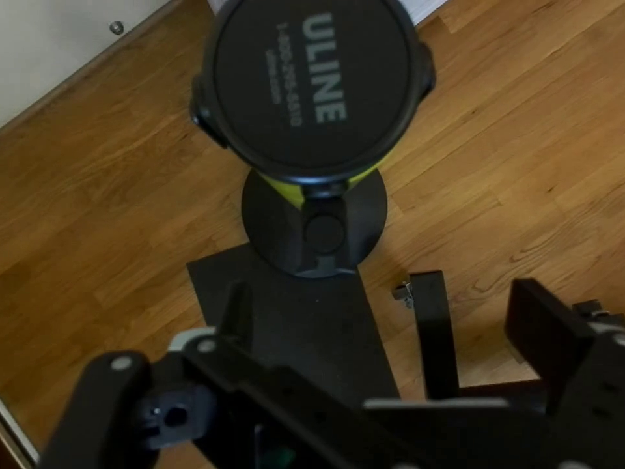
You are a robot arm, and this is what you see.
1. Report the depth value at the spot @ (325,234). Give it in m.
~0.148 m
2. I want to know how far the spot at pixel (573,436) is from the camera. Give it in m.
~0.078 m
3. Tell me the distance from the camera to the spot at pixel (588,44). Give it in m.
~1.146 m
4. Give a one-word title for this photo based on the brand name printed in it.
Uline
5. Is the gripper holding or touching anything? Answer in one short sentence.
The gripper doesn't appear to be holding anything.
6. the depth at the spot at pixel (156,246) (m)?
~1.171 m
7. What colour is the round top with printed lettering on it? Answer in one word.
Black
